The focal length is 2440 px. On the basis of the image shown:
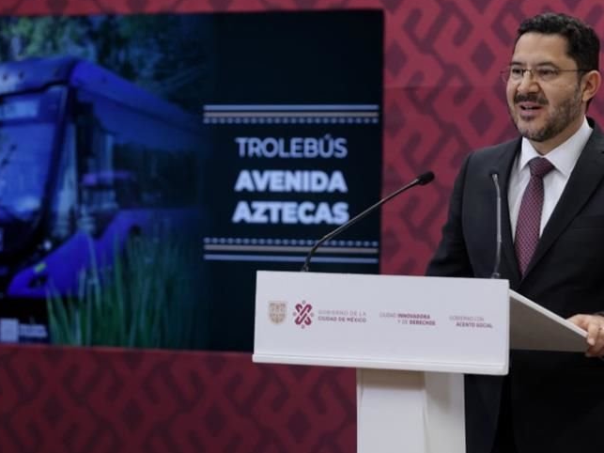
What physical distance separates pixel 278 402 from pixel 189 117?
103 centimetres

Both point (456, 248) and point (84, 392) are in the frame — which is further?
point (84, 392)

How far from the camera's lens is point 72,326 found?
28.7ft

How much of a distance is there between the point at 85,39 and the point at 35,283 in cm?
89

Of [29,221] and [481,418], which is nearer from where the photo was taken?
[481,418]

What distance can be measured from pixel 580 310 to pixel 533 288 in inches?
3.9

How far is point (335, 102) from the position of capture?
8.30 m

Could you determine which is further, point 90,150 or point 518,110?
point 90,150

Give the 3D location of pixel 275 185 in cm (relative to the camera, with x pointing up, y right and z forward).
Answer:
(14, -9, 840)

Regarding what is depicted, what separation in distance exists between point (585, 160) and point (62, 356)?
4335mm

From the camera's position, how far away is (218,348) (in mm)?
8536

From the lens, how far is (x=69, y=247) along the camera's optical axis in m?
8.70

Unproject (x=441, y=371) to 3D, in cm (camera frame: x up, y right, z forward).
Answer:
(-23, 22, 392)

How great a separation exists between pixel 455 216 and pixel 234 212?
343cm

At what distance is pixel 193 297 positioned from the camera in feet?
28.0

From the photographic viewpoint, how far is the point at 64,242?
8.71 metres

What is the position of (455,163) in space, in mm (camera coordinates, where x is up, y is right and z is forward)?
(209, 505, 8057)

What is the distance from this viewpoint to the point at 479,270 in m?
4.82

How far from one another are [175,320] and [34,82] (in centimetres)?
100

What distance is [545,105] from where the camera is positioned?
15.3 feet

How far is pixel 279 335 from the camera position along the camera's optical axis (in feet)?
13.3
